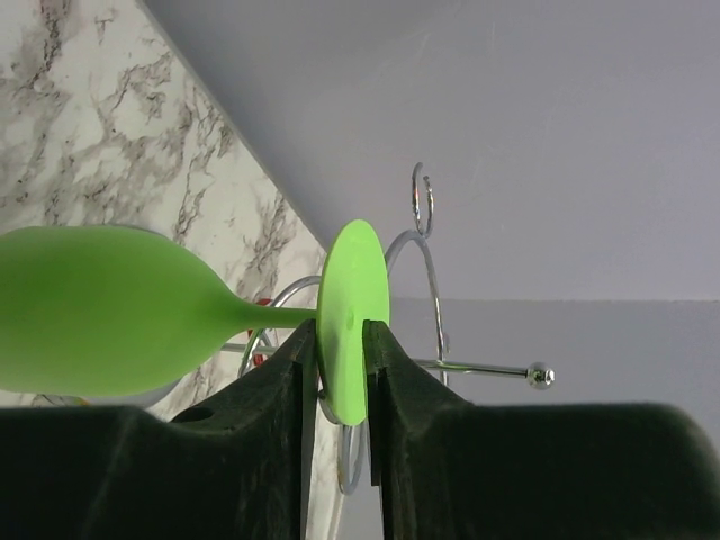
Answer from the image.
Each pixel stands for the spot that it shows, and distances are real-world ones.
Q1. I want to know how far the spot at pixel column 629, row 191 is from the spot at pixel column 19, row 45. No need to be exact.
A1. 57 centimeters

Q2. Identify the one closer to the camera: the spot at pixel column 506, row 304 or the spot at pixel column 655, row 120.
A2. The spot at pixel column 655, row 120

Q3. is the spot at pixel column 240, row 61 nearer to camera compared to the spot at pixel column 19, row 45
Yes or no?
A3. No

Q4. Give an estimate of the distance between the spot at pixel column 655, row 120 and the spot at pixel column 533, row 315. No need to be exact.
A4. 43 centimeters

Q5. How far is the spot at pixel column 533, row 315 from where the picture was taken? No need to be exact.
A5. 78 centimeters

